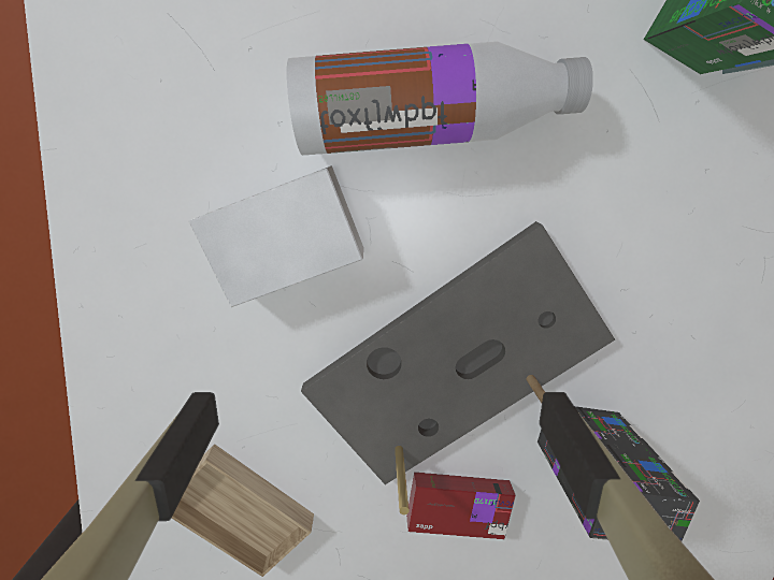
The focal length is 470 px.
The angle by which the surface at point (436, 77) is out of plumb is 74 degrees.
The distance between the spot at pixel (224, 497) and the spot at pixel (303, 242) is 9.2 inches.
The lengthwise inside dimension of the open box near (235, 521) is 3.9 inches.
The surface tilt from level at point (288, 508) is 89 degrees.
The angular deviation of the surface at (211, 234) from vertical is 90 degrees.
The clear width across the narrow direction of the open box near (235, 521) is 2.2 inches.
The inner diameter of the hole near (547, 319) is 0.5 inches.
